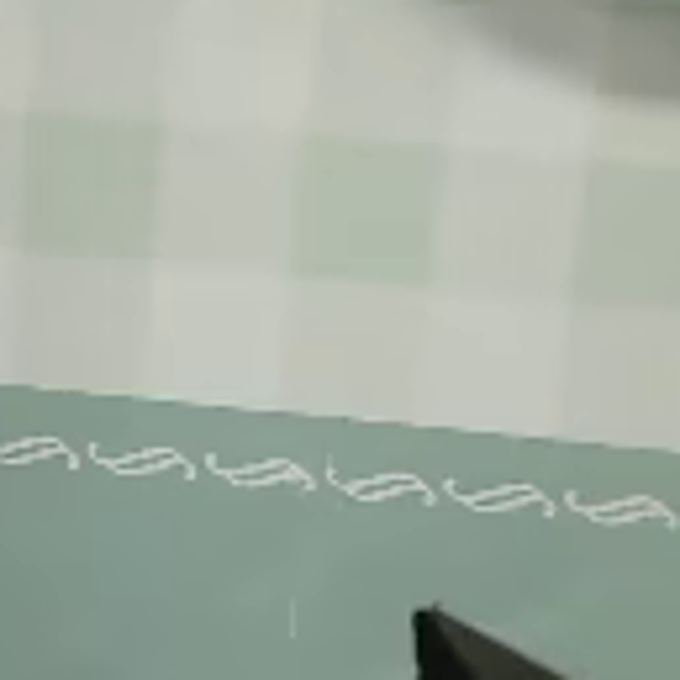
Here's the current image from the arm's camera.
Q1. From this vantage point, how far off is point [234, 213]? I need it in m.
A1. 0.363

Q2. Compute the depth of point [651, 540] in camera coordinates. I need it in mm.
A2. 383

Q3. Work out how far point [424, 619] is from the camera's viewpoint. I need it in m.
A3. 0.194

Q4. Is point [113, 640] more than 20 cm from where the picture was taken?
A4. yep

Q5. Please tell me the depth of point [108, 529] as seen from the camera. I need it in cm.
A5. 36.9

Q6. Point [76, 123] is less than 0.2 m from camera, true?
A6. nope

